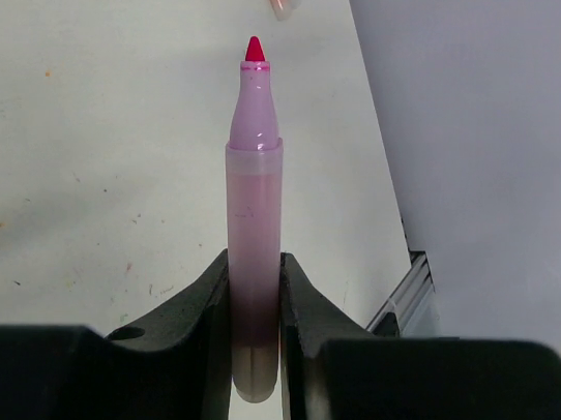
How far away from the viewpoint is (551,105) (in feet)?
1.938

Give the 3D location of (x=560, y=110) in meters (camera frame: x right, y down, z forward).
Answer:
(0.406, -0.145, 0.586)

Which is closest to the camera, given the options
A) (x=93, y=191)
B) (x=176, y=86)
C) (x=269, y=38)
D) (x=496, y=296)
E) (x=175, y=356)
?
(x=175, y=356)

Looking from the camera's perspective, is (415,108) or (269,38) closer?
(269,38)

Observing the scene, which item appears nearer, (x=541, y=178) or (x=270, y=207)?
(x=270, y=207)

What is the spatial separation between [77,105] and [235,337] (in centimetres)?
25.1

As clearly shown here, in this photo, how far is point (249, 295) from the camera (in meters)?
0.110

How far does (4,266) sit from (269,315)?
21.7 centimetres

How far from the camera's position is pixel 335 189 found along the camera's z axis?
0.561 m

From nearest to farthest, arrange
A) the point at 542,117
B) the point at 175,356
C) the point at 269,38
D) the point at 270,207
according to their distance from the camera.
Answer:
the point at 175,356
the point at 270,207
the point at 269,38
the point at 542,117

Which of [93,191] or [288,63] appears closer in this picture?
[93,191]

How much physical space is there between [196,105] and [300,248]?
208mm

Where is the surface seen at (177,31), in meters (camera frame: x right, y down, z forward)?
(-0.095, -0.164, 0.370)

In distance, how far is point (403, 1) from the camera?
0.652m

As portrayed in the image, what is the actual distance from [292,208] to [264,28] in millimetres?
212

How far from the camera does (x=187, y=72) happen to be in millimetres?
376

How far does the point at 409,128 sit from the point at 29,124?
0.607 m

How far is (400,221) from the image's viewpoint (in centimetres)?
72.2

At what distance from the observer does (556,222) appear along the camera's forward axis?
2.103 feet

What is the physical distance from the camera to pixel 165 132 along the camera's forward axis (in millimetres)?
351

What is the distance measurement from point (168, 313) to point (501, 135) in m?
0.683

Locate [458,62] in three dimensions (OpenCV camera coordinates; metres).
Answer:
(0.280, -0.233, 0.639)

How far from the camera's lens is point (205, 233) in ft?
1.236
